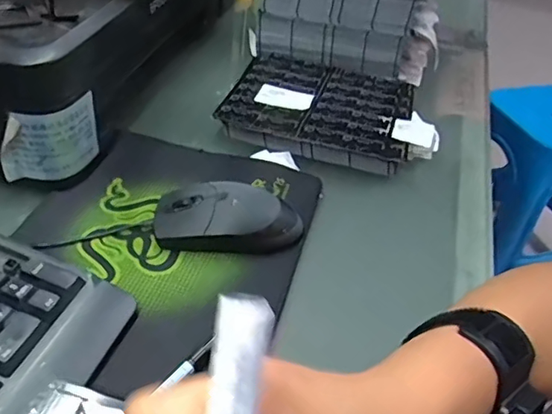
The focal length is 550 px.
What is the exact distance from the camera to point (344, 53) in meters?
0.642

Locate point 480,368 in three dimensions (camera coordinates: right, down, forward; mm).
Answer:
(99, 78, 264)

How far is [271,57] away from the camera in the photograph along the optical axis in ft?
2.096

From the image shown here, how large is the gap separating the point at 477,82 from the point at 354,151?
0.293 m

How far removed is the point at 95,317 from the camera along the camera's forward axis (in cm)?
34.7

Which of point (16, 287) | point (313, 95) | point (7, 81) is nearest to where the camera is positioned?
point (16, 287)

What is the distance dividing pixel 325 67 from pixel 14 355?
0.470m

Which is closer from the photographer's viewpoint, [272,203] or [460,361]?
[460,361]

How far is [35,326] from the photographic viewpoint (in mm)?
323

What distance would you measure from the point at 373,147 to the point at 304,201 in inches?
3.53

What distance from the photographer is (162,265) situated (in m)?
0.409

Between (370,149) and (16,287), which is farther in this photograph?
(370,149)

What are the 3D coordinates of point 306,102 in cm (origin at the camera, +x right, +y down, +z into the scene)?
(3.1, -10.7, 56.1)

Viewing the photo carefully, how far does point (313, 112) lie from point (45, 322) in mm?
328

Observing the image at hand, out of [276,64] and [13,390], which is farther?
[276,64]

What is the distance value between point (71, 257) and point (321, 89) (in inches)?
12.52

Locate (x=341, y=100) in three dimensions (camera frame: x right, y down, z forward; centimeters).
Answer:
(6.9, -11.2, 57.8)

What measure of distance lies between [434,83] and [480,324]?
47.4 cm

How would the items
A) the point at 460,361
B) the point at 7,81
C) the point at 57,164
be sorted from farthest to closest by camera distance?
the point at 57,164 → the point at 7,81 → the point at 460,361

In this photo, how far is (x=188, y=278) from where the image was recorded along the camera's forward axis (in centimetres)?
39.9

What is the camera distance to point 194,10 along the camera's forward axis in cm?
66.1

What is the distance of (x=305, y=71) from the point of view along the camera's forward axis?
2.072 ft

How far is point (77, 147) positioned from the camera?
445mm
